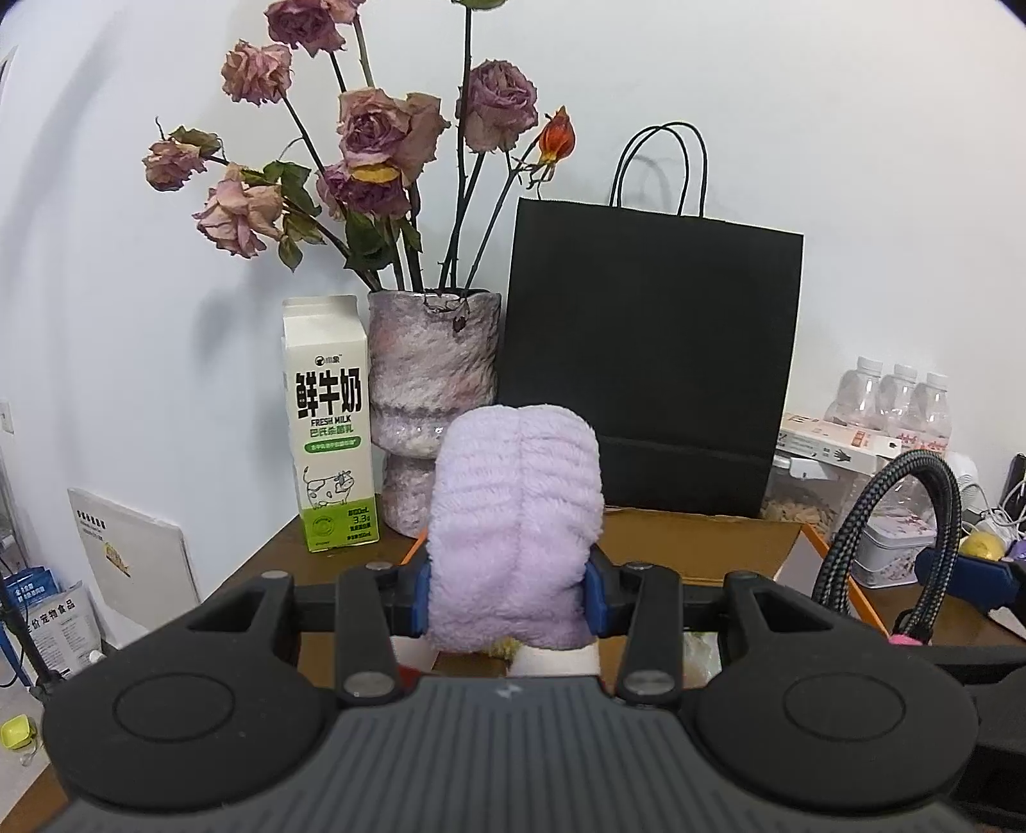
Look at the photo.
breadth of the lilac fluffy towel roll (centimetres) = 5
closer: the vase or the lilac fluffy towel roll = lilac fluffy towel roll
